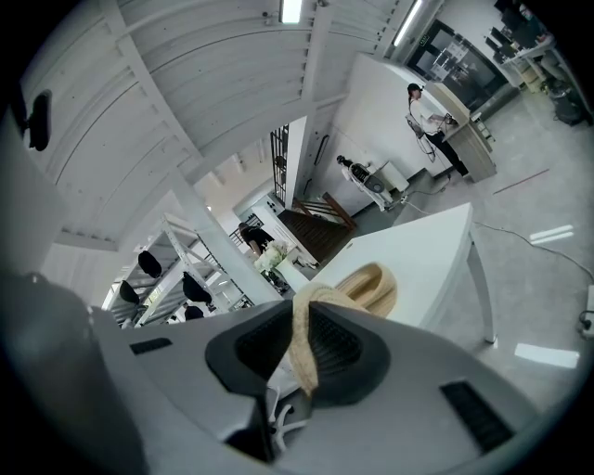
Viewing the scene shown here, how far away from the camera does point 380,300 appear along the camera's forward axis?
0.25 m

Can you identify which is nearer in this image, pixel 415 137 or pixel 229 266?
pixel 229 266

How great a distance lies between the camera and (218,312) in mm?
822

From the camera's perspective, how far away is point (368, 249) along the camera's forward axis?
2.068 feet

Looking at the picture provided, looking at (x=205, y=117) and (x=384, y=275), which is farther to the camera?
(x=205, y=117)

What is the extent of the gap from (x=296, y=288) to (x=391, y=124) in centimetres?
333.7

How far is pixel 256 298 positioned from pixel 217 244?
68.2 cm

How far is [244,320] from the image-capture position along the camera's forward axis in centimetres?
7.0

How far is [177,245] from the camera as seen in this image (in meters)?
0.86

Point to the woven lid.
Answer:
(303, 345)

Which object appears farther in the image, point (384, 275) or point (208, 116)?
point (208, 116)

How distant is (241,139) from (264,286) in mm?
1947

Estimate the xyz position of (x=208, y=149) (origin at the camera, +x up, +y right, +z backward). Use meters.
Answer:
(1.141, -1.248, -1.516)

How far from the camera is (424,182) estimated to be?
208.0 centimetres

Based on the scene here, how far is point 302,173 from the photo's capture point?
4.37 metres

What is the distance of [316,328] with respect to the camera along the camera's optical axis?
0.09 meters

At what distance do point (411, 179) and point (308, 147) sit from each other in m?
2.71

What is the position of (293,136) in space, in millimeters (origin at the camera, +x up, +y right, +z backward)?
(2237, -166, -2829)
